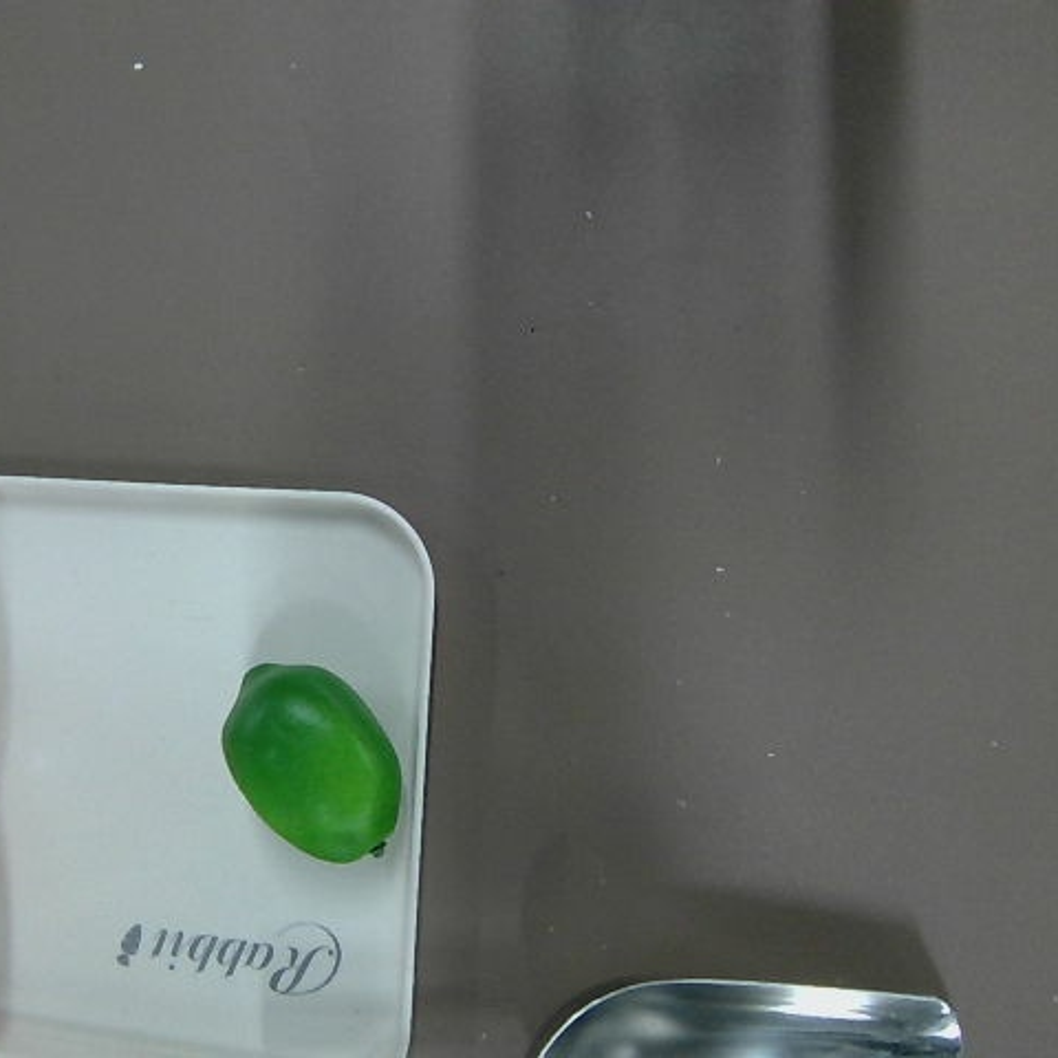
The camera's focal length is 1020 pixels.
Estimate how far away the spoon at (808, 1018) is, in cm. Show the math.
Actual span: about 12.5 cm
Endpoints: (567, 1018), (955, 1018)
Span in pixels = 955 - 567 = 388 px
Distance from the camera = focal length * actual span / span in pixels = 1020 * 12.5 / 388 = 32.9 cm
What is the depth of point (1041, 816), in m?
0.328
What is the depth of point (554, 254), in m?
0.358
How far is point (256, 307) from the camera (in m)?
0.380
